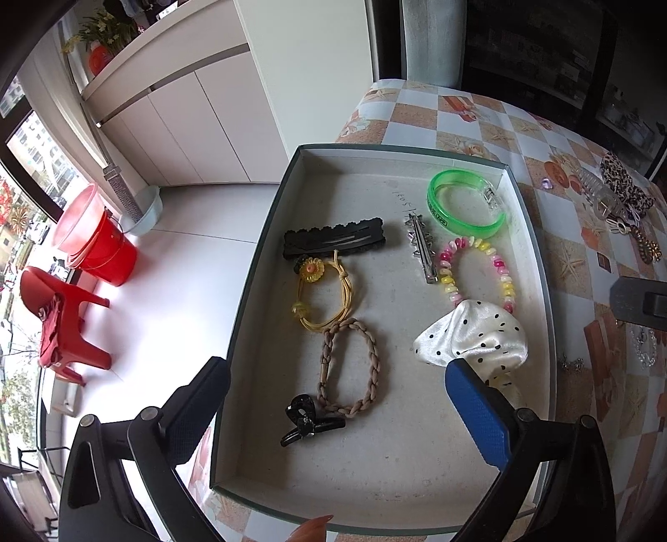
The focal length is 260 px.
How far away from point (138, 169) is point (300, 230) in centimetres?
146.4

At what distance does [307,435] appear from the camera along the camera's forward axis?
0.472ft

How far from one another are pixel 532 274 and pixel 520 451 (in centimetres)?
15.4

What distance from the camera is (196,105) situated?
0.62 metres

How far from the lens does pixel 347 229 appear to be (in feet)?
0.65

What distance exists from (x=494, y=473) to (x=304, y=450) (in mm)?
134

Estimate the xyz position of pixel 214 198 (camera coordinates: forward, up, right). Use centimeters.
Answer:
(108.0, 41.4, -58.4)

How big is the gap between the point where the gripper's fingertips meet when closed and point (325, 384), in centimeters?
3.9

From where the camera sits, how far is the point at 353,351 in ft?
0.54

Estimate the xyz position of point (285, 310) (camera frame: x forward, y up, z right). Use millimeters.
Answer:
(181, -18, -37)

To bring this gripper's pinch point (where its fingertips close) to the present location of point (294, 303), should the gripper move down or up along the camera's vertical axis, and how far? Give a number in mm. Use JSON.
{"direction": "up", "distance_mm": 22}

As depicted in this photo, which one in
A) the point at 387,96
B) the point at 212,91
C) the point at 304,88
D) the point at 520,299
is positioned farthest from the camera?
the point at 212,91

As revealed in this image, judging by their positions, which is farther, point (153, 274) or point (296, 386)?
point (153, 274)

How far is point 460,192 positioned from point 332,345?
182 millimetres

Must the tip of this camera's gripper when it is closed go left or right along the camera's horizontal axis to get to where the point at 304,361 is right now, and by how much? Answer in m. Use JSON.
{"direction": "left", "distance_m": 0.021}

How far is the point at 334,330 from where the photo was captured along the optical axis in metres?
0.17

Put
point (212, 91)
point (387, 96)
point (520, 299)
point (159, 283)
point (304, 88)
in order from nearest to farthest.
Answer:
point (520, 299) < point (387, 96) < point (304, 88) < point (212, 91) < point (159, 283)

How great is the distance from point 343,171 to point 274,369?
0.19 meters

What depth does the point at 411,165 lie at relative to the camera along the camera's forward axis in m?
0.22

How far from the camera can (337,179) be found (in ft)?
0.77

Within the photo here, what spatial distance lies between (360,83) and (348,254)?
42.9 cm

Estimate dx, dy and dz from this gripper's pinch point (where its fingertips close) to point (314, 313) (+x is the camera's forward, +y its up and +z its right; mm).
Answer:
(47, 15, -15)

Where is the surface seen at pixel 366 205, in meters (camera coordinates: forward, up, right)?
(0.215, 0.069, 0.026)

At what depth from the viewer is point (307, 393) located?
15.6 centimetres

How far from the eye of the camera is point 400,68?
353 millimetres

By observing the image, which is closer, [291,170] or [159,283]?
[291,170]

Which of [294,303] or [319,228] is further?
[319,228]
